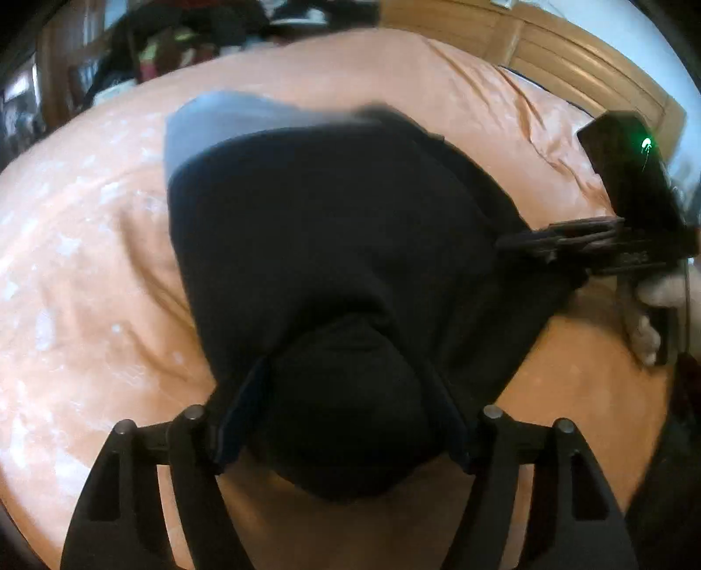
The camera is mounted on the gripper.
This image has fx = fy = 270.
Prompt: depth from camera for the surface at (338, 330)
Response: 115 millimeters.

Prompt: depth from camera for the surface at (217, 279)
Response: 119 millimeters.

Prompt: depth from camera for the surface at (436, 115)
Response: 389 millimeters.

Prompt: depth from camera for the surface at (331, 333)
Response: 113 millimeters.

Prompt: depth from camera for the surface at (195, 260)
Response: 124 millimeters.

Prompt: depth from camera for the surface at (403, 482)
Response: 104 millimeters.

